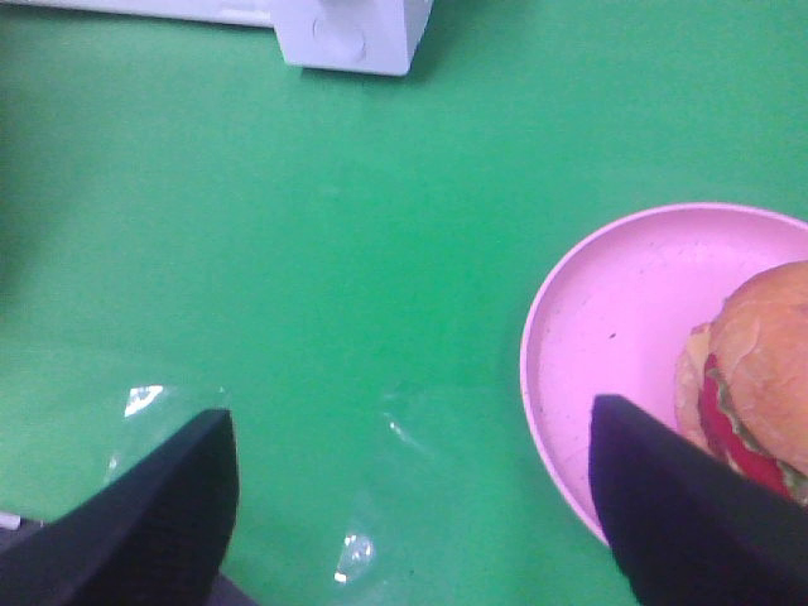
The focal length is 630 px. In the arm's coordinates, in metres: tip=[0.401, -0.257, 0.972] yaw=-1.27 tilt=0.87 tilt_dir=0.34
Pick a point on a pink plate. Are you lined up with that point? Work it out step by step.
Pink plate: pixel (619, 328)
Where the gripper would land if lowered straight down: (411, 562)
Gap right in the picture ≈ 0.118 m
Gap up in the picture ≈ 0.118 m
Picture right, in the arm's axes = (cos(yaw), sin(yaw)) = (cos(-1.27), sin(-1.27)) = (0.296, -0.955)
Picture up, in the arm's axes = (-sin(yaw), cos(yaw)) = (0.955, 0.296)
Move = gap right × picture right + gap up × picture up = 0.118 × (0.296, -0.955) + 0.118 × (0.955, 0.296) = (0.148, -0.078) m
Target = tip + move = (0.401, -0.257) + (0.148, -0.078) = (0.549, -0.335) m
Distance to move = √(0.148² + (-0.078)²) = 0.167 m
Lined up (within 0.02 m)? 0.167 ≥ 0.02, so no
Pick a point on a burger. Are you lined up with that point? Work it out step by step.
Burger: pixel (754, 378)
Where the gripper would land if lowered straight down: (411, 562)
Gap right in the picture ≈ 0.142 m
Gap up in the picture ≈ 0.061 m
Picture right, in the arm's axes = (cos(yaw), sin(yaw)) = (cos(-1.27), sin(-1.27)) = (0.296, -0.955)
Picture up, in the arm's axes = (-sin(yaw), cos(yaw)) = (0.955, 0.296)
Move = gap right × picture right + gap up × picture up = 0.142 × (0.296, -0.955) + 0.061 × (0.955, 0.296) = (0.100, -0.118) m
Target = tip + move = (0.401, -0.257) + (0.100, -0.118) = (0.501, -0.375) m
Distance to move = √(0.100² + (-0.118)²) = 0.155 m
Lined up (within 0.02 m)? 0.155 ≥ 0.02, so no
